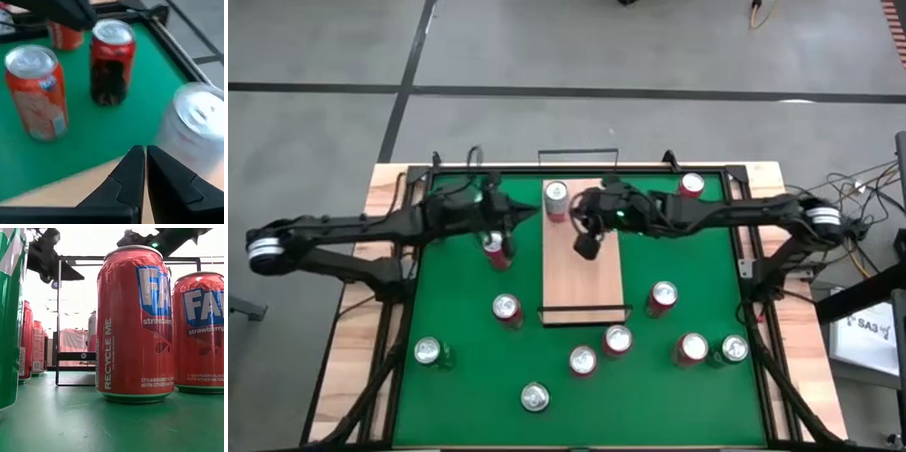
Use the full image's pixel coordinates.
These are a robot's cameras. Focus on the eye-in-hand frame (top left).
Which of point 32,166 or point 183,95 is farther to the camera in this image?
point 32,166

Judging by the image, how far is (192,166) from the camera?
0.615 feet

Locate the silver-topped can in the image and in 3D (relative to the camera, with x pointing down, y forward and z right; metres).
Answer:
[202, 122], at (0.008, 0.180, 0.069)

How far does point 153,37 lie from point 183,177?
497mm

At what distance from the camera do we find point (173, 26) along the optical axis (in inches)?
83.83

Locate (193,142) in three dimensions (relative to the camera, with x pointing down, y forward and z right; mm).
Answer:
(22, 174, 60)

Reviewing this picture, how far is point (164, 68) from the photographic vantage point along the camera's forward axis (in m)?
0.47

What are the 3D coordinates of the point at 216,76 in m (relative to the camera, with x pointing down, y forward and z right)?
(-0.265, 1.756, 0.780)

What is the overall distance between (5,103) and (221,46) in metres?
2.03

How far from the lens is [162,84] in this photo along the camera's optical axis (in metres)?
0.44

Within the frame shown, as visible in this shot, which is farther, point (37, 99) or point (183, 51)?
point (183, 51)

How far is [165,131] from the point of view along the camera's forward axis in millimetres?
187

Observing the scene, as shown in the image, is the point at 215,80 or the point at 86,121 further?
the point at 215,80

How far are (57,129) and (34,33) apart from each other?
250mm

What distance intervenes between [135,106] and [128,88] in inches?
1.41

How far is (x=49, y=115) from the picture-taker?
30.5cm

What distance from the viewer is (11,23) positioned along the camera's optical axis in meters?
0.49

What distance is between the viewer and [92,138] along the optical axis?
35.7 cm
